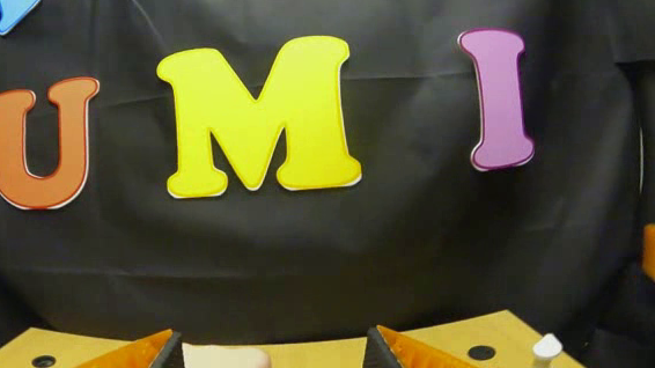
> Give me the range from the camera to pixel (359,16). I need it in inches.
roughly 24.4 in
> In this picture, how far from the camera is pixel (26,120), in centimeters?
roughly 56.2 cm
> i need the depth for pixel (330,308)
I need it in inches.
roughly 26.6 in
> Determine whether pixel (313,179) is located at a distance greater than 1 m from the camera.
no
